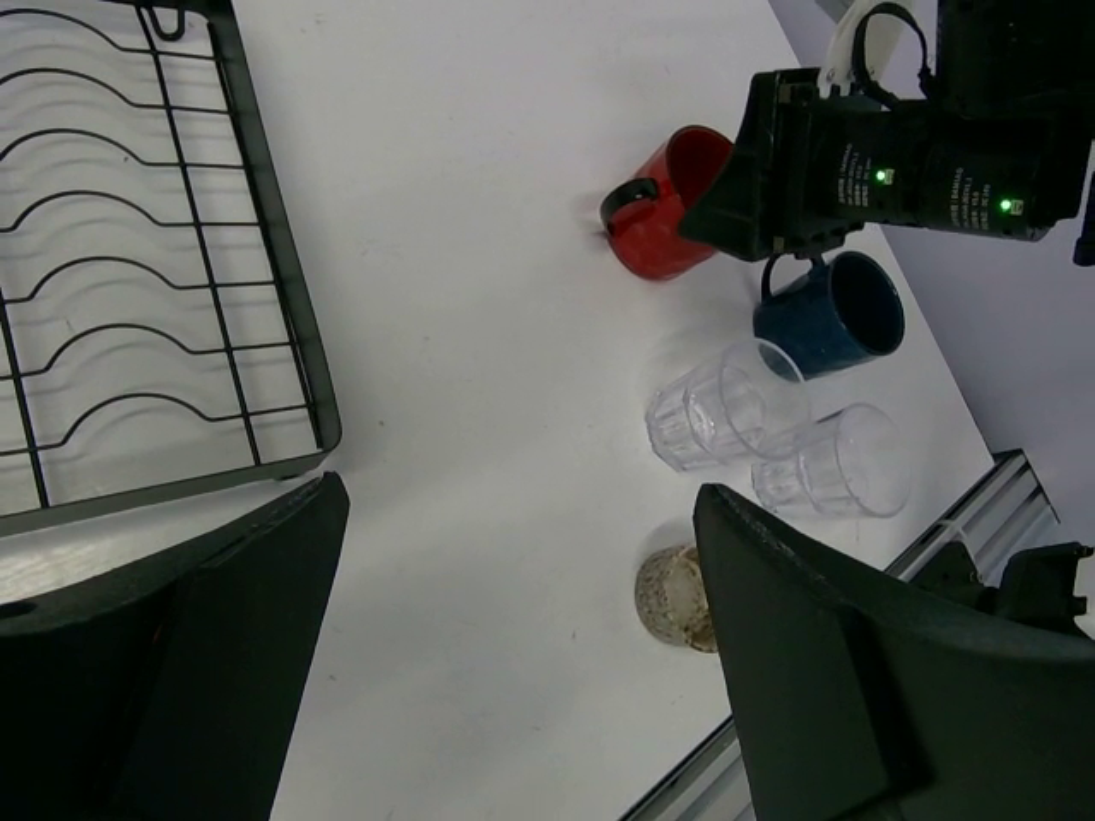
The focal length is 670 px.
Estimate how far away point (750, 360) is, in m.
0.49
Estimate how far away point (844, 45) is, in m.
0.34
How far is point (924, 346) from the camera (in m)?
0.70
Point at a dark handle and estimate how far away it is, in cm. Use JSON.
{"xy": [637, 189], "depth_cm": 44.8}
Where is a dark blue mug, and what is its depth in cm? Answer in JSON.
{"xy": [858, 298], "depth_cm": 55.5}
